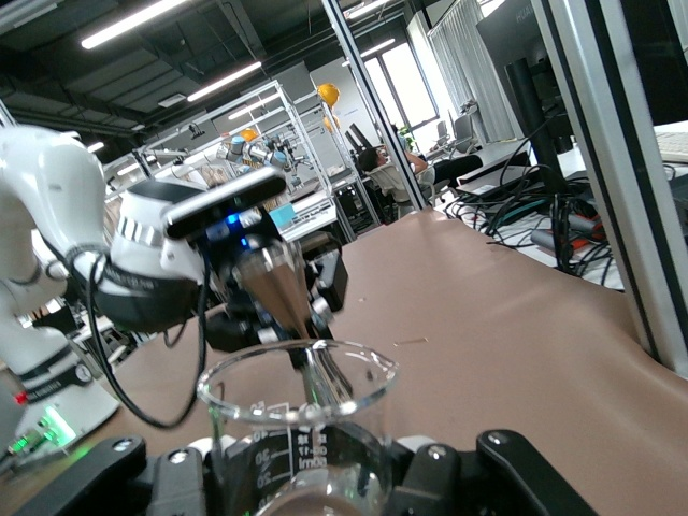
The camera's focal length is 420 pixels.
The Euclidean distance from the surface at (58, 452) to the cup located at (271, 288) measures 860 mm.
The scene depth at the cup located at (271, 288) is 300 mm.
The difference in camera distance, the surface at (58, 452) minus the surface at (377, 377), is 726 mm.
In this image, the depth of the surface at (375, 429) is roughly 105 mm.
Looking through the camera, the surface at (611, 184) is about 333 mm away.
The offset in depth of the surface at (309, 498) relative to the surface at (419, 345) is -542 mm.
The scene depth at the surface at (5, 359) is 830 mm.
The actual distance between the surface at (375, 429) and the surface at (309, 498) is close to 23 mm.
